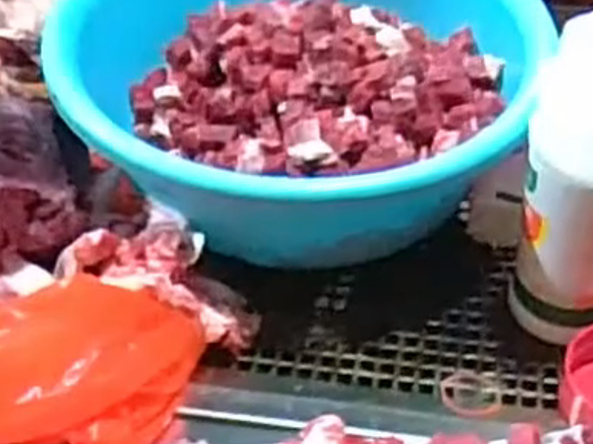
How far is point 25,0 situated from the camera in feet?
2.290

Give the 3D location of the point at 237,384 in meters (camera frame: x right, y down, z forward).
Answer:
(-0.032, 0.087, 0.540)

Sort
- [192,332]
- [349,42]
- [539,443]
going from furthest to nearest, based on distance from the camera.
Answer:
[349,42] → [192,332] → [539,443]

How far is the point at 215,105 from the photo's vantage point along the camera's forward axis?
64.6cm

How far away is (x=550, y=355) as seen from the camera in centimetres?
54.4

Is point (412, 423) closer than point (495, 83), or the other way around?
point (412, 423)

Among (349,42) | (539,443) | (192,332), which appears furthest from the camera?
(349,42)

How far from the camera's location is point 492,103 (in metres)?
0.588

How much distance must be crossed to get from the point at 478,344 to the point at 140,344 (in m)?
0.189

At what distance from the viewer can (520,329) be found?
1.823ft

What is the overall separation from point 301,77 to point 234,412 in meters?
0.211

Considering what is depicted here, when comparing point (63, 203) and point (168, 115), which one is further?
point (168, 115)

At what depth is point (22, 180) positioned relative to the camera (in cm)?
53.3

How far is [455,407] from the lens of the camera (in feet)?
1.722

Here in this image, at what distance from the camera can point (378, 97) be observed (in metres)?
0.595

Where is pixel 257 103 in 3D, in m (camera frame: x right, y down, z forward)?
(-0.024, -0.073, 0.625)

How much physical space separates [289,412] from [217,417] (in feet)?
0.118

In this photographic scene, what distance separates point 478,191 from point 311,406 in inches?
6.75

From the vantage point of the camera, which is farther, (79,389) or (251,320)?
(251,320)

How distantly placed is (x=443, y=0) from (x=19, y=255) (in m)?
0.329

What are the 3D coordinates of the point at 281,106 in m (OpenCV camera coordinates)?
(-0.009, -0.070, 0.619)

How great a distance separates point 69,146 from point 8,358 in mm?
167

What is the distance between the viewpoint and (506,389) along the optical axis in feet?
1.759
